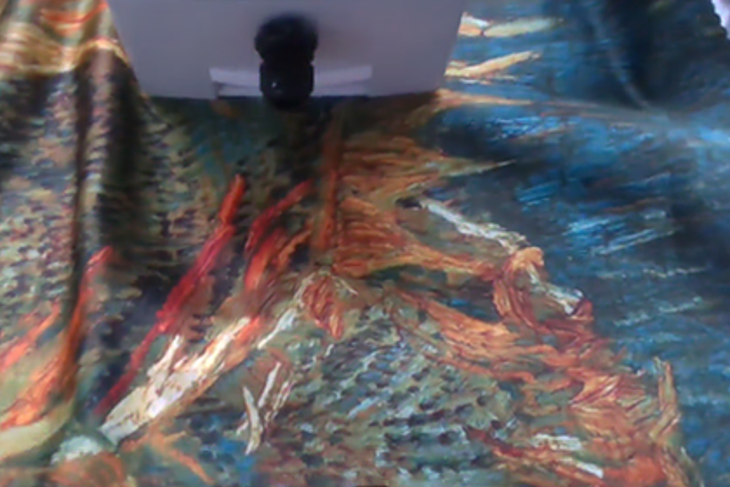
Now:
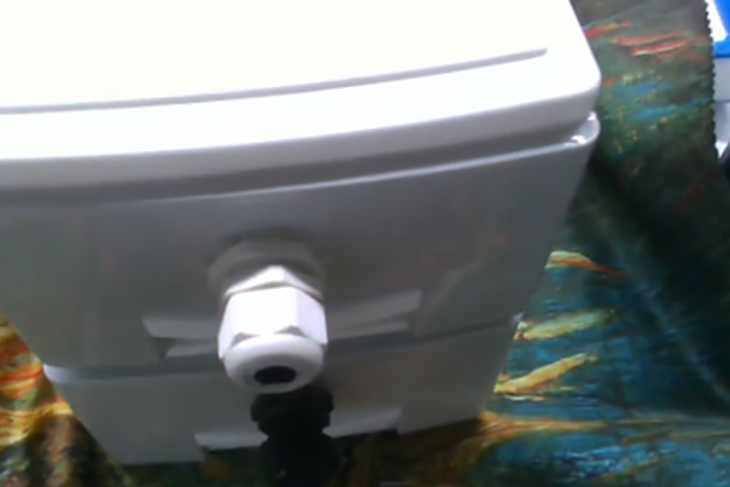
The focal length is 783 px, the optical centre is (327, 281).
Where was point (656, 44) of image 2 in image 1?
out of view
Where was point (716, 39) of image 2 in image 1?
out of view
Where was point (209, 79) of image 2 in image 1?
out of view
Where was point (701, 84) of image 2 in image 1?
out of view
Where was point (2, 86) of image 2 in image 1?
out of view
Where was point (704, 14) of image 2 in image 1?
out of view
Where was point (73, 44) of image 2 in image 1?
out of view
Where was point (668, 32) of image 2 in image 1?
out of view
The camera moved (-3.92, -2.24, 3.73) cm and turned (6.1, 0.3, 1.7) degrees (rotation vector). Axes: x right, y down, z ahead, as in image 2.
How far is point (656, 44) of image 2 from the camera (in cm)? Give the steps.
Same point in image 1: out of view, so can't triangulate
Depth ≈ 39.4 cm
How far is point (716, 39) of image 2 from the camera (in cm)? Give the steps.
Same point in image 1: out of view, so can't triangulate
Depth ≈ 40.7 cm
